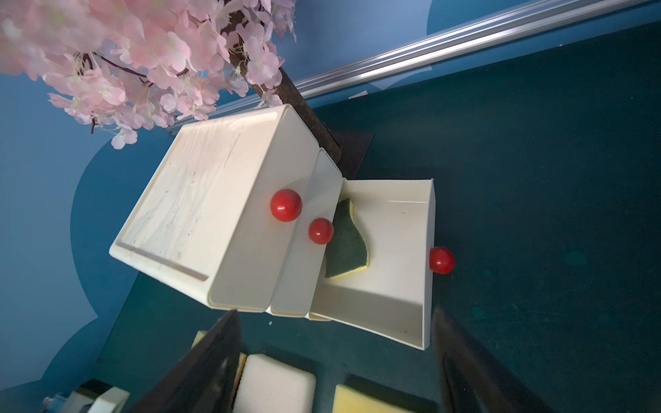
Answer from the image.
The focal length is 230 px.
<question>From this vantage point, how far off is the scouring sponge near (346, 246)? Give it in inches.</question>
<answer>Approximately 14.1 in.</answer>
<question>is the scouring sponge near (346, 246) more right than the gripper fingers</question>
<answer>yes</answer>
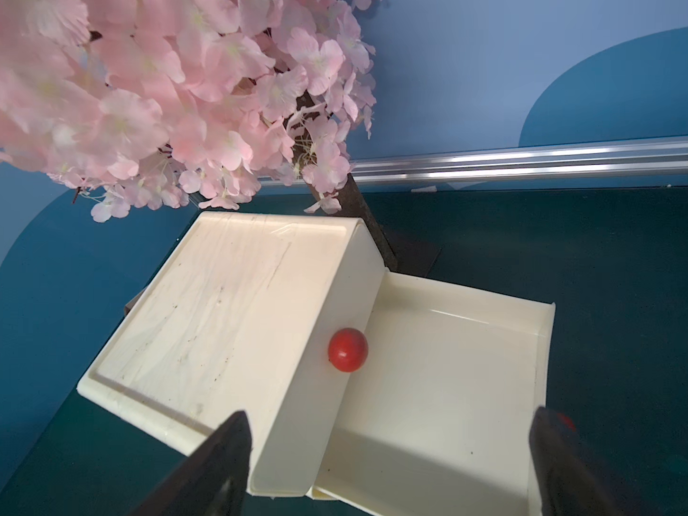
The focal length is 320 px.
<question>From this vantage point, how far off is the open drawer near (545, 339)? Give it in inches.</question>
<answer>Approximately 11.1 in.</answer>
<question>is the open drawer near (545, 339) more right than the gripper fingers</question>
<answer>yes</answer>
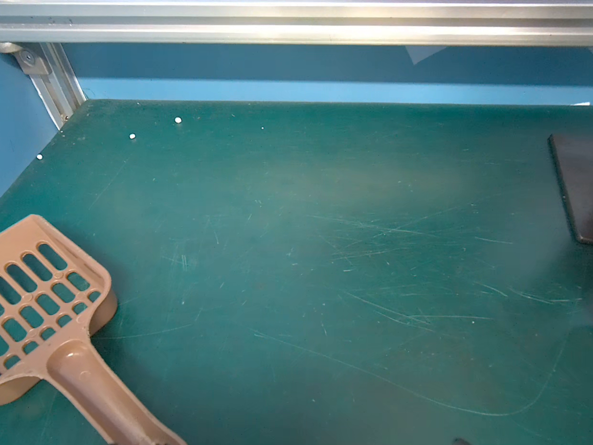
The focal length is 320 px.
<question>From this vantage point, how far off is the brown scoop near (9, 311)? Give it in inches.</question>
<answer>Approximately 7.8 in.</answer>
<question>is the brown scoop near (9, 311) more right than the gripper fingers</question>
<answer>no</answer>
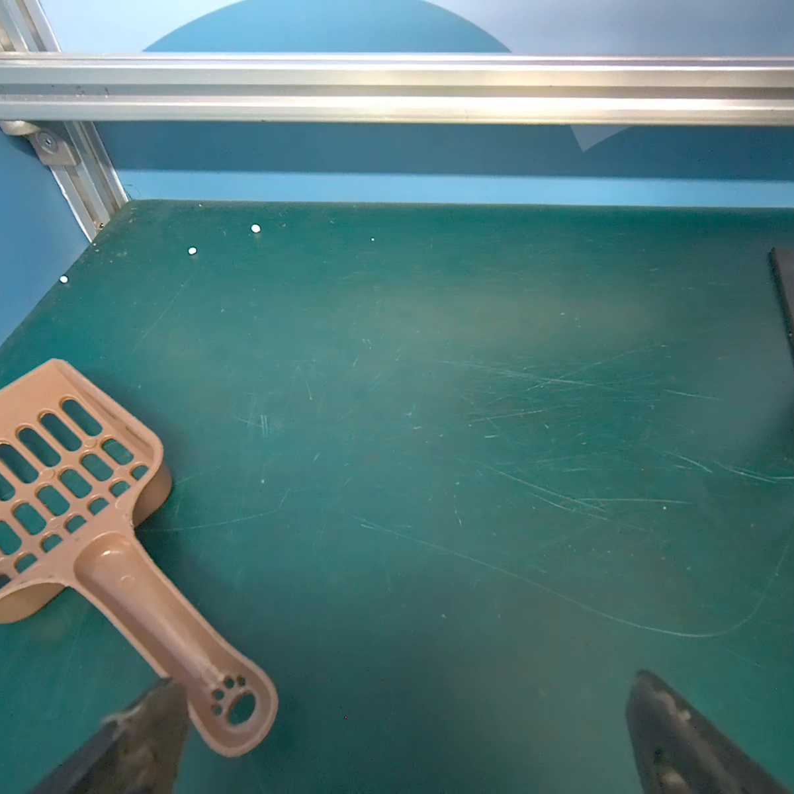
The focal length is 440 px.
<question>From this vantage point, how far off is the brown scoop near (16, 493)? Give it in inches.</question>
<answer>Approximately 7.8 in.</answer>
<question>is the brown scoop near (16, 493) more right than the gripper fingers</question>
<answer>no</answer>
